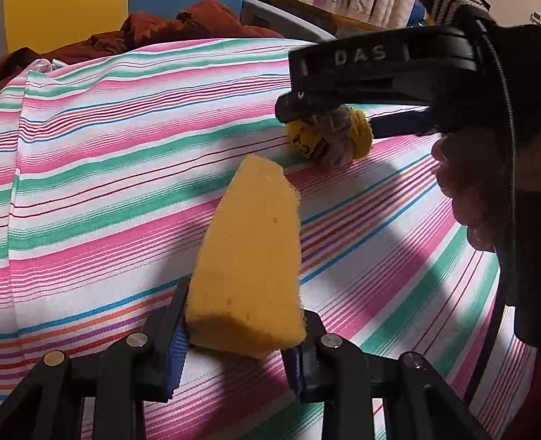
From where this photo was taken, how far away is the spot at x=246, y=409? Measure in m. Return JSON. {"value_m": 0.098}
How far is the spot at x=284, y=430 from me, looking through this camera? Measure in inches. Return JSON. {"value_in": 3.7}
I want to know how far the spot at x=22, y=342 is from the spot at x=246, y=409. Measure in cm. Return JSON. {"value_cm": 10.6}
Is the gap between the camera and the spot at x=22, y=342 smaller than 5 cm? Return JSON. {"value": false}
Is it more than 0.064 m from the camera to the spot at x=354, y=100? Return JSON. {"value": true}
